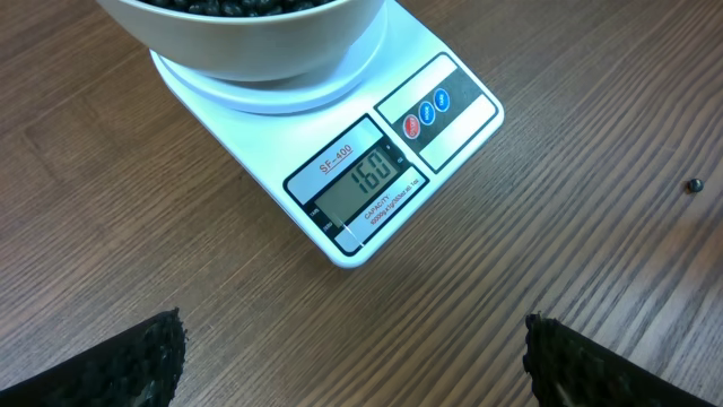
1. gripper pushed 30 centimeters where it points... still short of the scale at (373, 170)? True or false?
False.
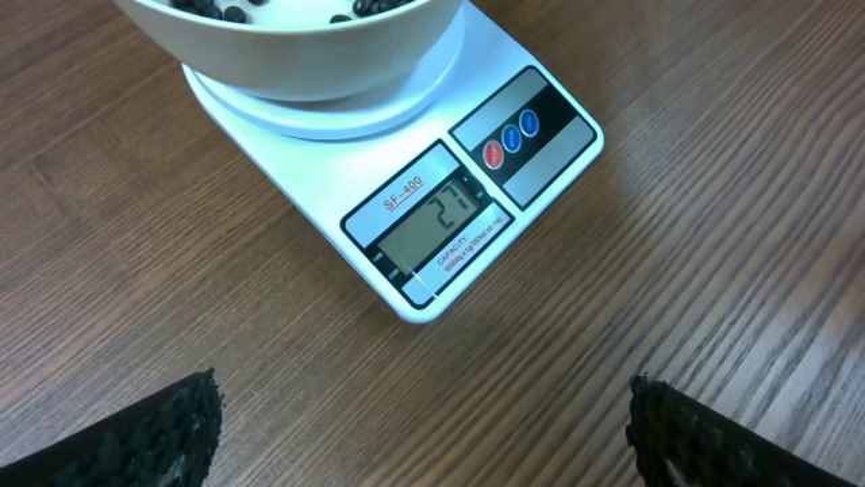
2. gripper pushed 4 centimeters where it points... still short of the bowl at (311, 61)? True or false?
True.
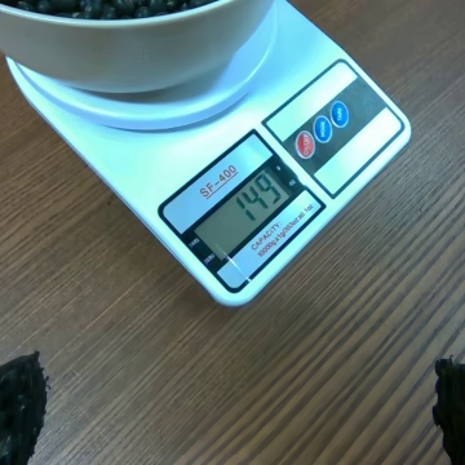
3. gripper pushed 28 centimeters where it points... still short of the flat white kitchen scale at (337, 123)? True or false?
False.
